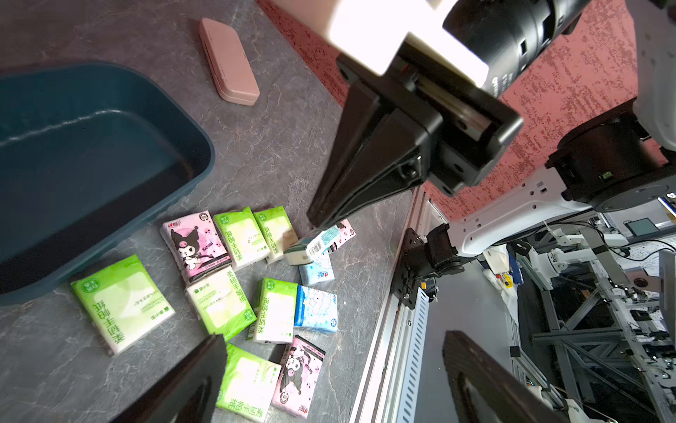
Q: Tell me the distance from the viewpoint to the spot at [352, 347]. (Unit: mm)
A: approximately 395 millimeters
Q: Tell me the distance from the viewpoint to the spot at [477, 159]. (Unit: mm)
A: approximately 116 millimeters
Q: Tell me the distance from the viewpoint to the spot at [441, 122]. (Unit: mm)
A: approximately 110 millimeters
Q: Tell me the distance from the viewpoint to the spot at [162, 250]. (Unit: mm)
A: approximately 288 millimeters
Q: Tell me the distance from the viewpoint to the spot at [588, 48]. (Unit: mm)
A: approximately 492 millimeters
Q: Tell me the distance from the viewpoint to the spot at [584, 40]. (Unit: mm)
A: approximately 489 millimeters
